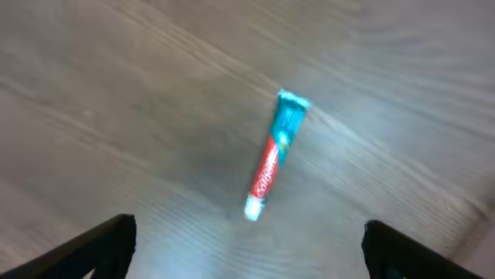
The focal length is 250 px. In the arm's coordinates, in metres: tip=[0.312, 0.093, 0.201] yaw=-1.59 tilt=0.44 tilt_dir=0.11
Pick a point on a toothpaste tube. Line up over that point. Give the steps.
Toothpaste tube: at (272, 154)
Going straight down, the gripper lands at: (257, 166)
Offset right in the image ~ 0.017 m
Offset up in the image ~ 0.014 m
Image right, in the arm's axes = (cos(yaw), sin(yaw)) = (cos(-1.59), sin(-1.59)) = (-0.019, -1.000)
Image up, in the arm's axes = (-sin(yaw), cos(yaw)) = (1.000, -0.019)
Move = offset right * image right + offset up * image up = 0.017 * (-0.019, -1.000) + 0.014 * (1.000, -0.019) = (0.014, -0.017) m
Target = tip + move = (0.312, 0.093) + (0.014, -0.017) = (0.326, 0.076) m
Length of the move = sqrt(0.014**2 + (-0.017)**2) = 0.022 m
Lined up already (within 0.02 m)? 0.022 >= 0.02, so no
